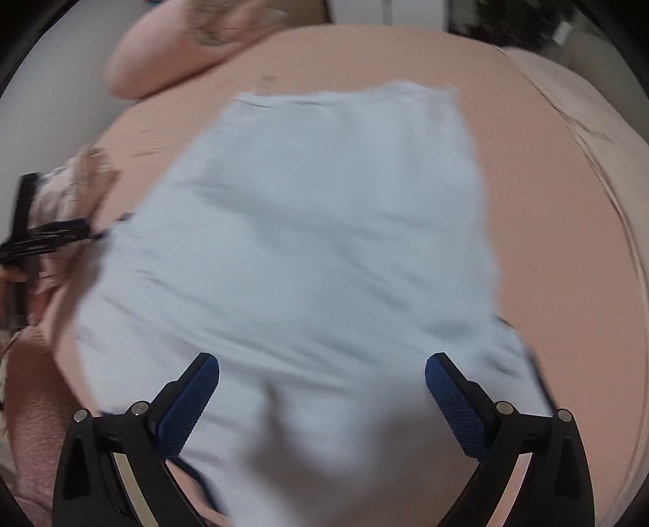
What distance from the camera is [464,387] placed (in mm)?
76

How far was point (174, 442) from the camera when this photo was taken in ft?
0.185

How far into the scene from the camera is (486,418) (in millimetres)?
56

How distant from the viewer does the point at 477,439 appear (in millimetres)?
55

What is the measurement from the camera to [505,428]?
0.048 meters

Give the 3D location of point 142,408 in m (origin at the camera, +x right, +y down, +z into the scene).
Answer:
(-0.059, 0.043, 0.056)

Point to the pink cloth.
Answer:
(77,178)

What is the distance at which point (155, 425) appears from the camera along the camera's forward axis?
0.166 feet

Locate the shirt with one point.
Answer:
[324, 243]

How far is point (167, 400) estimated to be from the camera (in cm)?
6.5

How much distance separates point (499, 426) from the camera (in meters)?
0.051
